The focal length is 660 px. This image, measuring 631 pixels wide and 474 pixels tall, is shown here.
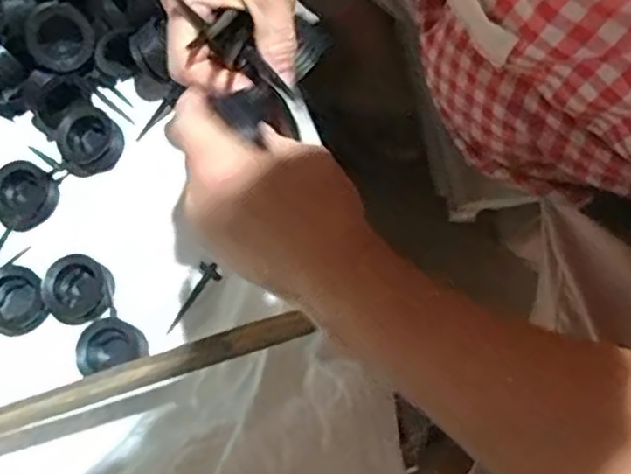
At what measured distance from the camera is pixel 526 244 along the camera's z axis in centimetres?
59.7

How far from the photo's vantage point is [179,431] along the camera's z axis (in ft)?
1.676

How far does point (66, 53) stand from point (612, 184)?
0.516 m

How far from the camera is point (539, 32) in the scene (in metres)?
0.254

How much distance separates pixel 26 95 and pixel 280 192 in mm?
474

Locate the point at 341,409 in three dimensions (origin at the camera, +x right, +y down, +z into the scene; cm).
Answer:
(1.7, 11.1, 42.7)

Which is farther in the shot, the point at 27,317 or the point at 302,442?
the point at 27,317

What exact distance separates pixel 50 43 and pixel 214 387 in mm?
368

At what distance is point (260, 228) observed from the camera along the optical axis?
29.6 cm

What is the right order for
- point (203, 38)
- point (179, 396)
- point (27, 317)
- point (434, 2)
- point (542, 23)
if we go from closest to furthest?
1. point (542, 23)
2. point (203, 38)
3. point (434, 2)
4. point (179, 396)
5. point (27, 317)

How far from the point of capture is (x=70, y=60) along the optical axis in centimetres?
65.0

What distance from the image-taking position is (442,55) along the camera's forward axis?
395 mm

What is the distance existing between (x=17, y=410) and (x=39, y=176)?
25.4cm

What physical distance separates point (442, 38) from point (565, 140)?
3.82 inches

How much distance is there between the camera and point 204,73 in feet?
1.165

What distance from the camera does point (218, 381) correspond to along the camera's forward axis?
54.1cm

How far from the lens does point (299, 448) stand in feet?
1.371

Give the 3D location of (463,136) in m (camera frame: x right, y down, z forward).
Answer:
(0.094, -0.063, 0.421)

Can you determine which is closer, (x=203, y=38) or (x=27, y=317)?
(x=203, y=38)

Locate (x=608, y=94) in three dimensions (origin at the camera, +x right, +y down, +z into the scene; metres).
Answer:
(0.116, -0.057, 0.264)

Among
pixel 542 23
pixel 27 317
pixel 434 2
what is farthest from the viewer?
pixel 27 317

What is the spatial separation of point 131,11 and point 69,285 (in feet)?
0.878

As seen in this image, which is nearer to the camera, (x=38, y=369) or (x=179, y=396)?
(x=179, y=396)
